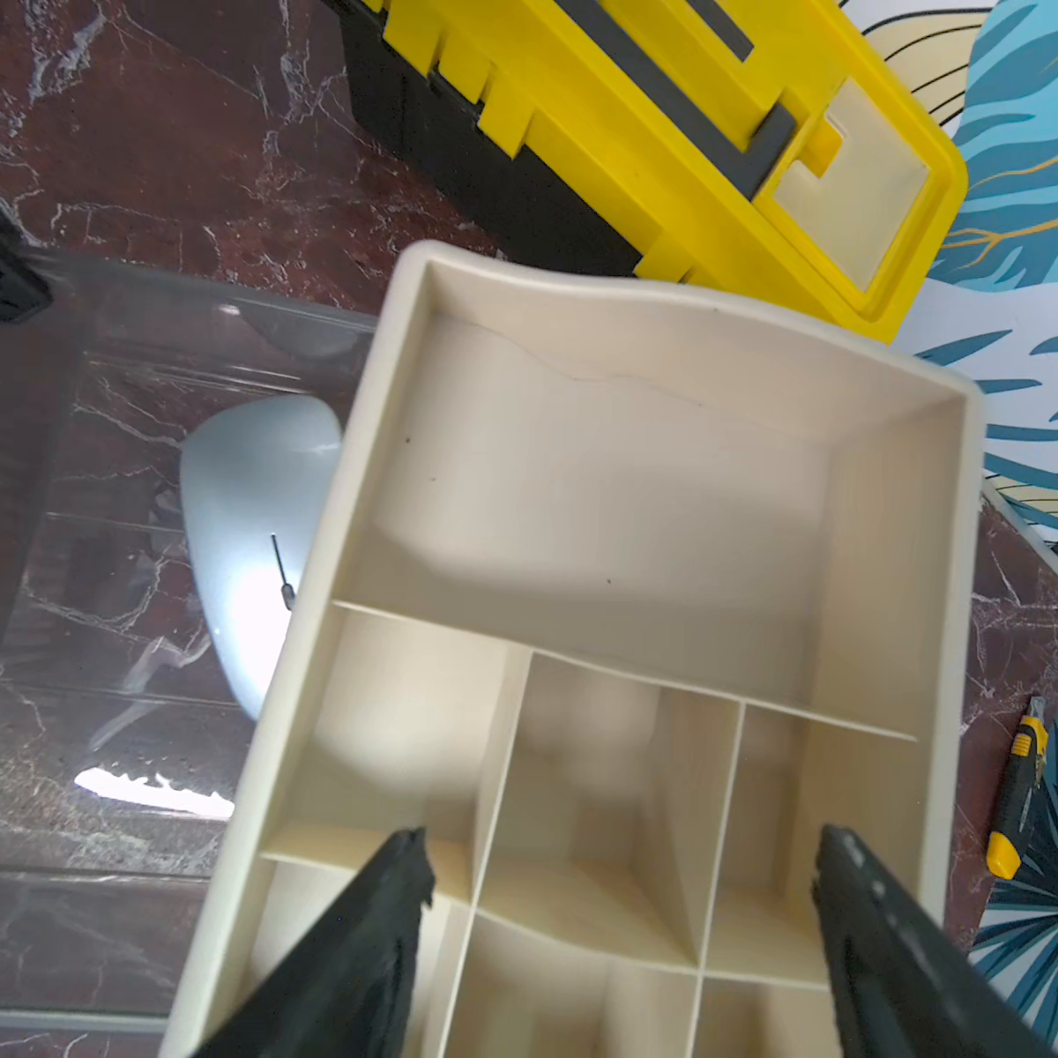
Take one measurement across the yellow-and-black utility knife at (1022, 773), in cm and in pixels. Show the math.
Real span ~ 16.3 cm
Endpoints: (999, 877), (1041, 696)
Span in the image = sqrt((1041 - 999)**2 + (877 - 696)**2) = 186 px
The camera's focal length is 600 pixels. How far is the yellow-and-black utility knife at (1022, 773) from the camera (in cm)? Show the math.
Depth = focal length * real span / span in the image = 600 * 16.3 / 186 = 52.6 cm
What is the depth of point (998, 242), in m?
0.432
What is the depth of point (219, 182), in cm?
37.0
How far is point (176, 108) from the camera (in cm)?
36.6
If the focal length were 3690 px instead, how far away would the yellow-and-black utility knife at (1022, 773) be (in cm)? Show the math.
Depth = focal length * real span / span in the image = 3690 * 16.3 / 186 = 323.4 cm
